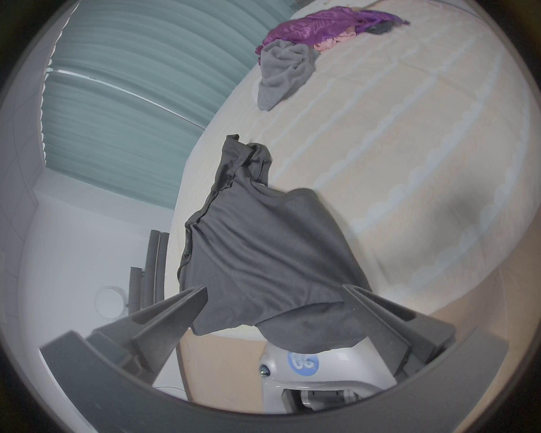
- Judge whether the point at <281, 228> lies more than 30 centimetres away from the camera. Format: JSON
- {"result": false}
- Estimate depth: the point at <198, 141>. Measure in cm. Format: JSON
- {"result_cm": 119.2}
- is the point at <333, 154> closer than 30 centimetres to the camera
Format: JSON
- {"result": true}
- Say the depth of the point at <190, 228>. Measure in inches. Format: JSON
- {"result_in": 19.9}
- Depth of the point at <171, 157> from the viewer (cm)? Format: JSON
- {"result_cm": 155.0}
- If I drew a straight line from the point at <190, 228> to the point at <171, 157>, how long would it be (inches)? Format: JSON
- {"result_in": 63.6}
